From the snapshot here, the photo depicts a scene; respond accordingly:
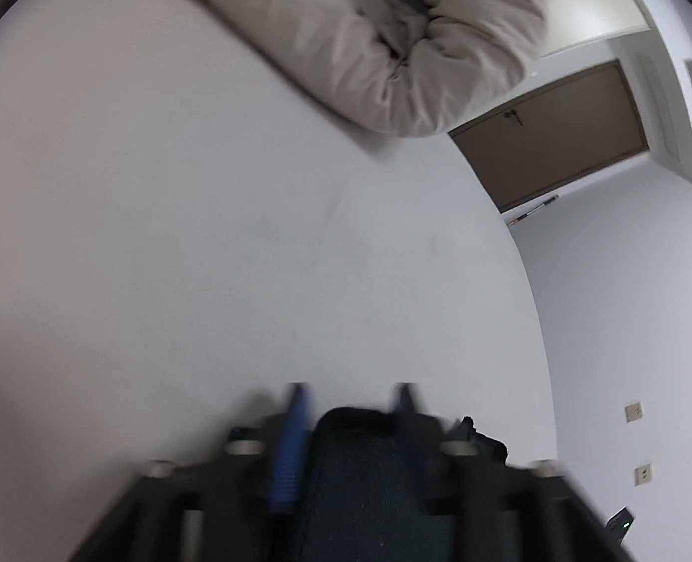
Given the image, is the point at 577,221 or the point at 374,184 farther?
the point at 577,221

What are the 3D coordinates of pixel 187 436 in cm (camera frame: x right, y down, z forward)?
(-6.5, 6.1, 10.0)

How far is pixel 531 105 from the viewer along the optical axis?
6.134ft

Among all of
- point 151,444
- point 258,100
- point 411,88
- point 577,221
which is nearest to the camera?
point 151,444

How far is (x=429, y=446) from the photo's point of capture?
0.076 m

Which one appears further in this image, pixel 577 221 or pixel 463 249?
pixel 577 221

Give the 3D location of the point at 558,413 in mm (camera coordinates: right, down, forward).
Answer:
(1178, 698, 1272)

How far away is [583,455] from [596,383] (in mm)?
415

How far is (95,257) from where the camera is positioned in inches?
3.85

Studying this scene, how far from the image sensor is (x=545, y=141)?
204.0cm

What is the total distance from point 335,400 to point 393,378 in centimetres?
6.5

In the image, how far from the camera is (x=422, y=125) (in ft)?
0.944

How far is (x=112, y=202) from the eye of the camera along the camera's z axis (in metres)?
0.111

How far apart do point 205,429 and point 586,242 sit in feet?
8.474

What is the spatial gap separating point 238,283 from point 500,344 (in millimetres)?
471

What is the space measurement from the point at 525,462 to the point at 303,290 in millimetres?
509

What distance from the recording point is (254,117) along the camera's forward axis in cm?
21.6

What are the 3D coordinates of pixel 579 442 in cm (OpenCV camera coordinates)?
(121.4, 79.1, 106.9)

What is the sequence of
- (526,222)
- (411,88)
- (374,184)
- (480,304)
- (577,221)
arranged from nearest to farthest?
(411,88)
(374,184)
(480,304)
(577,221)
(526,222)

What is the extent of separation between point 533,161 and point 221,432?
2922 mm

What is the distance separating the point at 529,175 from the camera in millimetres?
2303

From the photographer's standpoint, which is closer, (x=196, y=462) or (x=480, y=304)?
(x=196, y=462)

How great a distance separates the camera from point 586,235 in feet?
6.078
